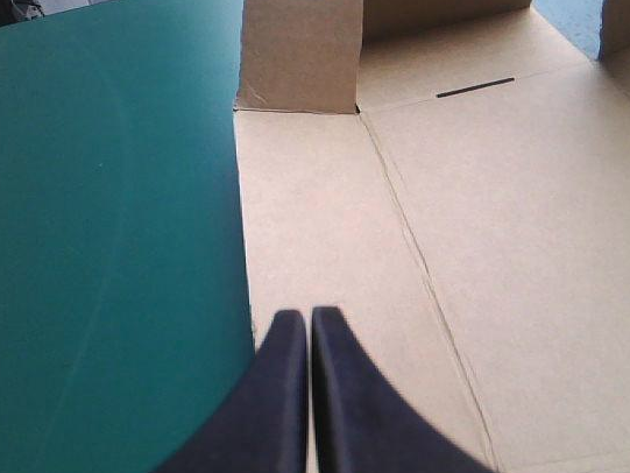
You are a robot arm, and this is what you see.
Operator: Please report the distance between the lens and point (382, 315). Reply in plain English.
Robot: Point (382, 315) appears at a camera distance of 313 millimetres.
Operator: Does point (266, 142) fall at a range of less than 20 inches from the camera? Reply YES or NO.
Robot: YES
